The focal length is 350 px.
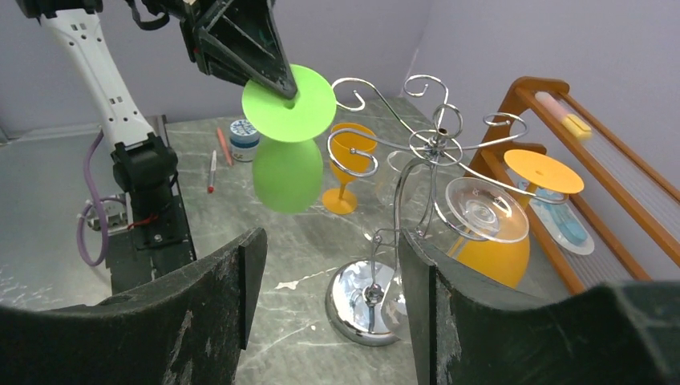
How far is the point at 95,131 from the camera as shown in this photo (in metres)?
0.753

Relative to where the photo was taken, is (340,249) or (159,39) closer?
(340,249)

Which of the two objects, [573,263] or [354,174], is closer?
[573,263]

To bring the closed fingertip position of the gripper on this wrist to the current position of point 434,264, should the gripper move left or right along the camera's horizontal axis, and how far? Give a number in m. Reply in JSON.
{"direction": "right", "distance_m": 0.030}

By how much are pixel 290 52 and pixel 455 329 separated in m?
0.891

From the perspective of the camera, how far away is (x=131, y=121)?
0.515 metres

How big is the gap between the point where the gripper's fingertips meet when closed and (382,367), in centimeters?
42.8

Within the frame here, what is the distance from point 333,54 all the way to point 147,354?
0.952 meters

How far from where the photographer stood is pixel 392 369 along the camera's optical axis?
0.502 m

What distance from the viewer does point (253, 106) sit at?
10.66 inches

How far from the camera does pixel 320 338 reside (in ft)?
1.696

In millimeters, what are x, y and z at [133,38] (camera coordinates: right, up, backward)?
(-428, 307, -692)

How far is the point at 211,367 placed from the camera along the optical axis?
0.285 ft

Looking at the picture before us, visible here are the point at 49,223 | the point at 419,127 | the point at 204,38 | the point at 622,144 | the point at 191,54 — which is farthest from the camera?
the point at 419,127

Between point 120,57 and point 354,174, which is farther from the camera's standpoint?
point 120,57

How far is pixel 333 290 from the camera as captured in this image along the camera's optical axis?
56.0 centimetres

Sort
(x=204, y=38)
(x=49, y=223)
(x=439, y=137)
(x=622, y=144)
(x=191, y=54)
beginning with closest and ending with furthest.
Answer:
(x=204, y=38)
(x=191, y=54)
(x=439, y=137)
(x=622, y=144)
(x=49, y=223)

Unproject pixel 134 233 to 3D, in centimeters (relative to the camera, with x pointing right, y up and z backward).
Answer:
(-35.7, -7.1, -58.1)

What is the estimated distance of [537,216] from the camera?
22.02 inches

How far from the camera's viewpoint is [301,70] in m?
0.295

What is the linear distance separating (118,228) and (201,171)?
19.4 cm

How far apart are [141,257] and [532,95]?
2.251 feet

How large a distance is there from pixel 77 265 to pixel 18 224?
0.140 metres

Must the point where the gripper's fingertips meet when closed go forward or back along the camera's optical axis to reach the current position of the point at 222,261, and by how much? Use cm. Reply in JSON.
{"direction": "back", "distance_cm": 4.9}

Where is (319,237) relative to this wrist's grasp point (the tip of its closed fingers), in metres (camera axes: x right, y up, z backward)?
(-0.044, -0.068, -0.504)

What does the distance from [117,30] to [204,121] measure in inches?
9.75

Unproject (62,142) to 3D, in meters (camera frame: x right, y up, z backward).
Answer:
(-0.588, 0.100, -0.712)
